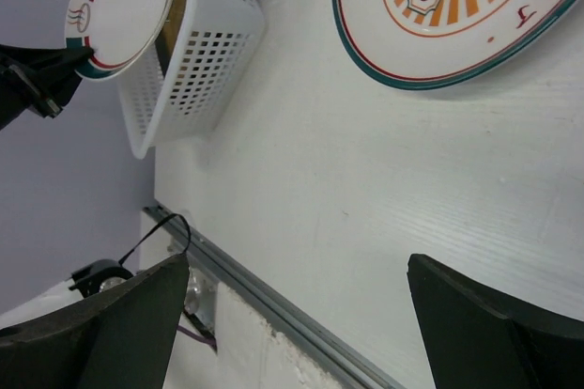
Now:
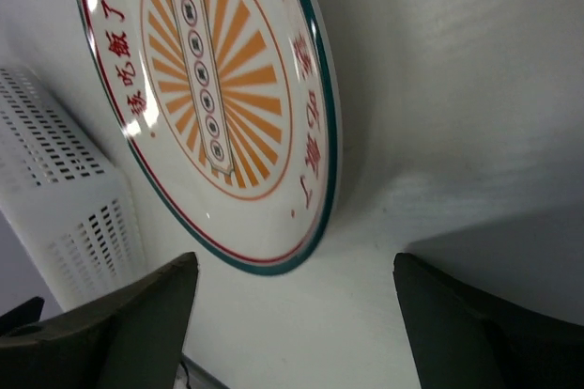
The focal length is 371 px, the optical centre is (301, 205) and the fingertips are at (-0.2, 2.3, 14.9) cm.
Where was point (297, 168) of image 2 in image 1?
[520, 1]
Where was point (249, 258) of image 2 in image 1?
[401, 77]
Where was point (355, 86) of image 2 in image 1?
out of view
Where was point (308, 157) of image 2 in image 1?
out of view
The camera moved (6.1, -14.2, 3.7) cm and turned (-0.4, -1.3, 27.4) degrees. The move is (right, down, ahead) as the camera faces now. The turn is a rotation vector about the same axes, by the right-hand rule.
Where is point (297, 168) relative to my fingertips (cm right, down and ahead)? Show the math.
Match in image 1: (520, 1)
Lens distortion: small
Corrected for the turn = (520, 1) rotated by (0.4, 1.3, -27.4) degrees = (411, -86)
Shift in y = -86 - 168 = -254 px
Pixels from centre = -86 - 205 = -291 px
Depth = (focal length * move down - pixels from centre * move ahead) / shift = (371 * (-14.2) - (-291) * 3.7) / (-254) = (-5268.2 - (-1076.7)) / (-254) = -4191.5 / (-254) = 16.5 cm
Right of the camera = (x - centre x) * depth / focal length = (297 - 301) * 16.5 / 371 = -0.2 cm
Down from the camera = (y - centre y) * depth / focal length = (168 - 205) * 16.5 / 371 = -1.6 cm
Offset = (right, down, depth) - fingertips = (-0.2, -1.6, 16.5) - (-0.2, 2.3, 14.9) = (0.0, -3.9, 1.6) cm
Between the fingers? no
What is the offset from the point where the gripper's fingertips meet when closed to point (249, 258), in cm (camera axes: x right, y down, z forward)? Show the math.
Match in image 1: (401, 77)
Lens distortion: small
Corrected for the turn = (401, 77) rotated by (0.4, 1.3, -27.4) degrees = (339, 40)
Shift in y = 40 - 258 = -218 px
Pixels from centre = 40 - 205 = -165 px
Depth = (focal length * move down - pixels from centre * move ahead) / shift = (371 * (-14.2) - (-165) * 3.7) / (-218) = (-5268.2 - (-610.5)) / (-218) = -4657.7 / (-218) = 21.4 cm
Right of the camera = (x - centre x) * depth / focal length = (249 - 301) * 21.4 / 371 = -3.0 cm
Down from the camera = (y - centre y) * depth / focal length = (258 - 205) * 21.4 / 371 = 3.1 cm
Offset = (right, down, depth) - fingertips = (-3.0, 3.1, 21.4) - (-0.2, 2.3, 14.9) = (-2.8, 0.8, 6.5) cm
Between the fingers? no
